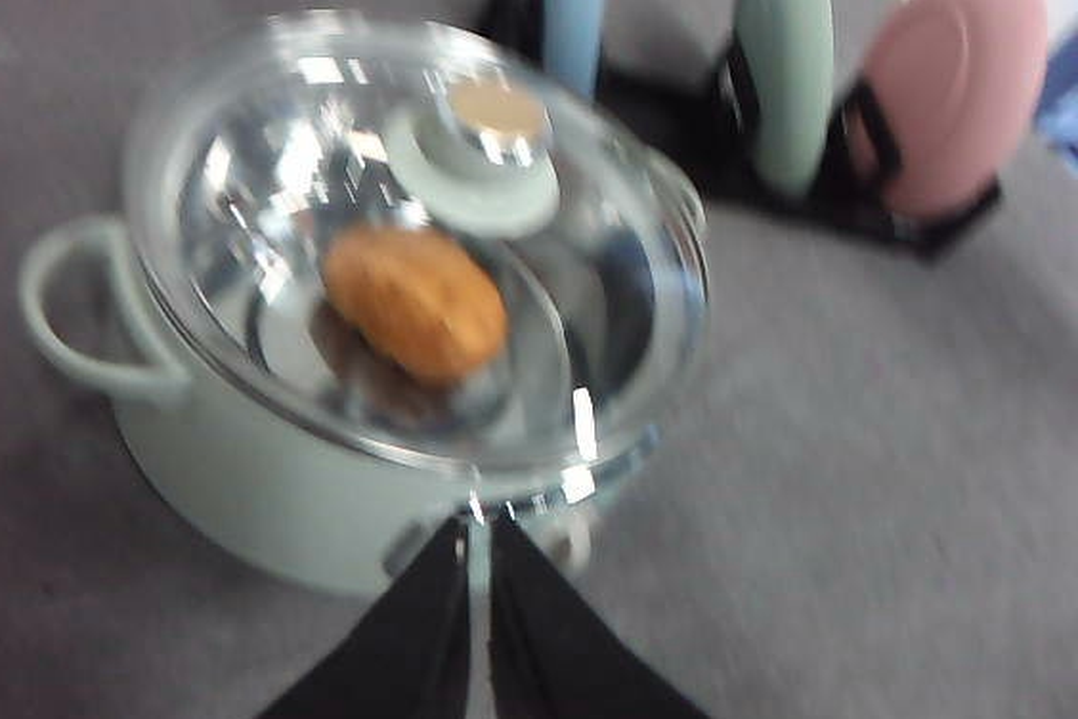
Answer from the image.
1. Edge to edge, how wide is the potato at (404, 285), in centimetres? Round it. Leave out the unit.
6
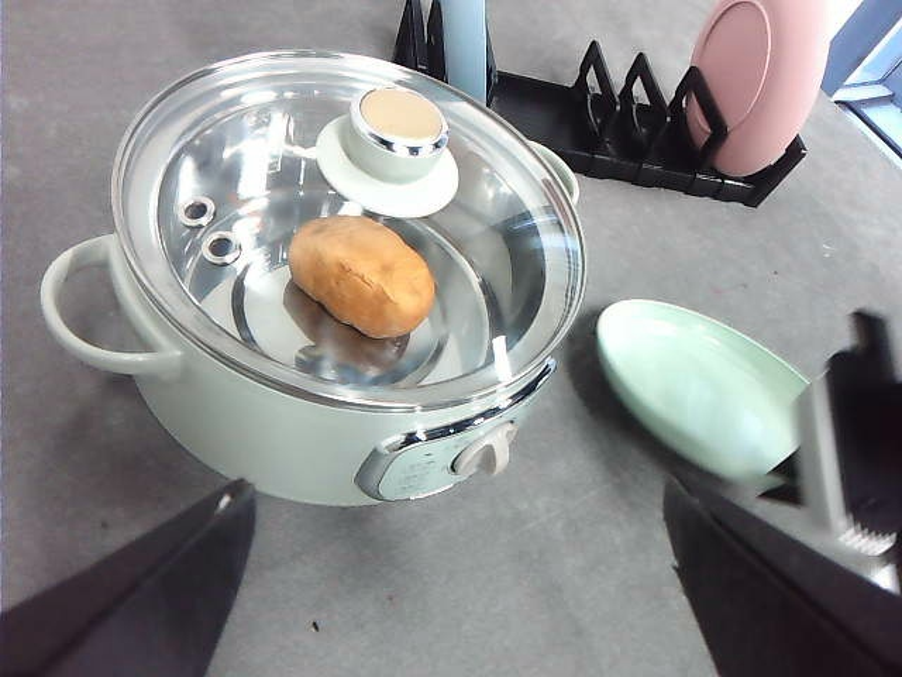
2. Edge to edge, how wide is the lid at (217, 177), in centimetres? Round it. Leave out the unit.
24
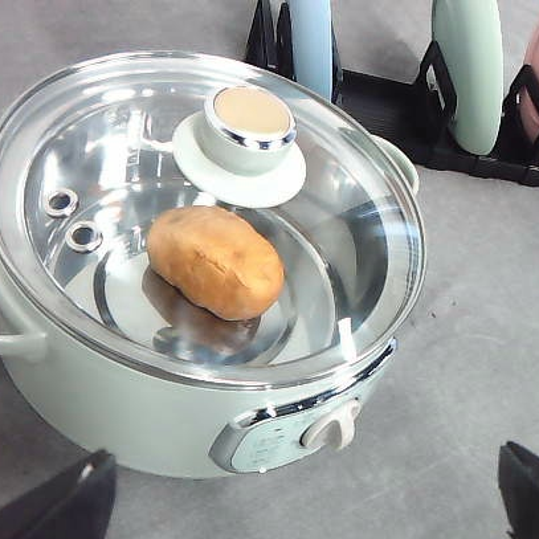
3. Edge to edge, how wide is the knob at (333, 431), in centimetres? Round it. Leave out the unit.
3
